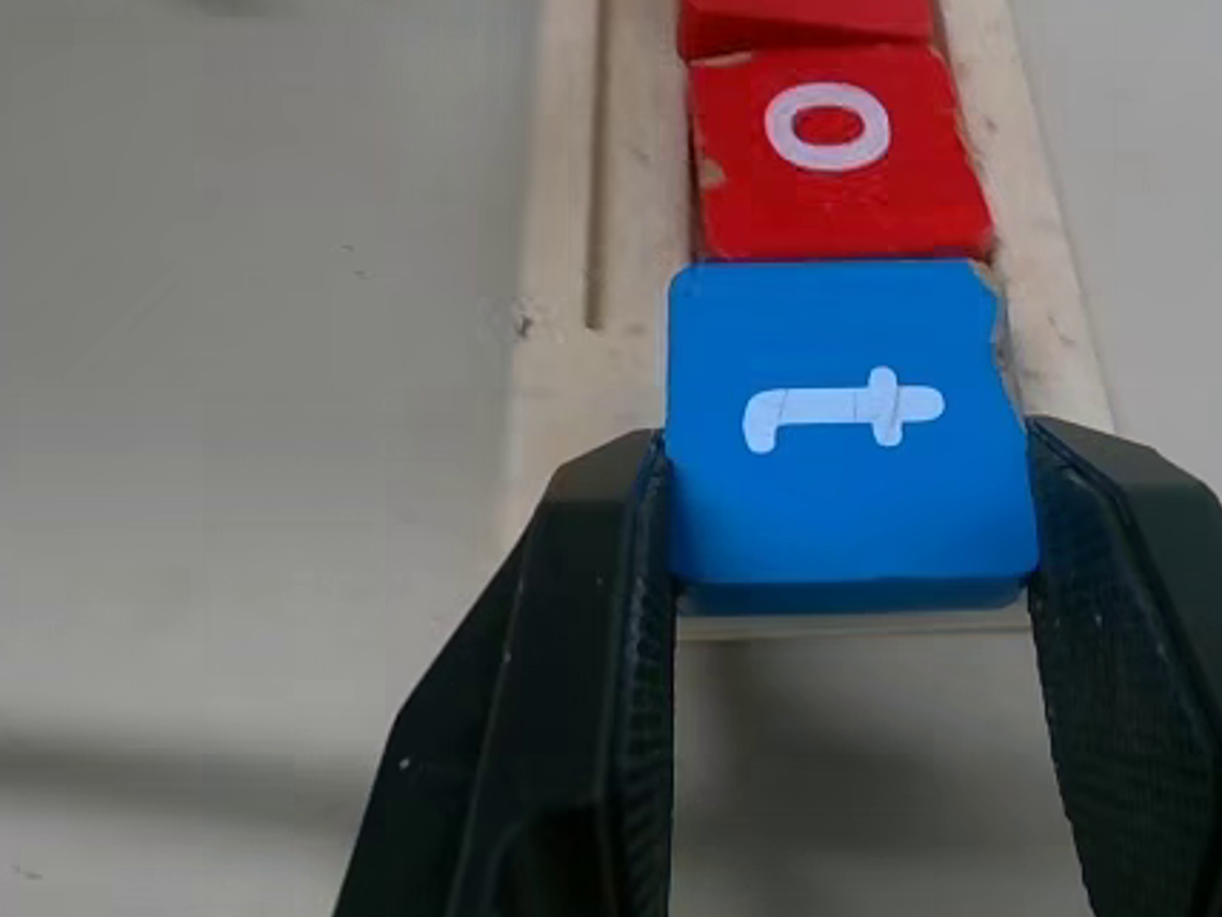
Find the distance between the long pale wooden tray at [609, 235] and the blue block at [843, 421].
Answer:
0.045 metres
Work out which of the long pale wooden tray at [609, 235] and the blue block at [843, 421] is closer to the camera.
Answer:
The blue block
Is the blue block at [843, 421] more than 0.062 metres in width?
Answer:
No
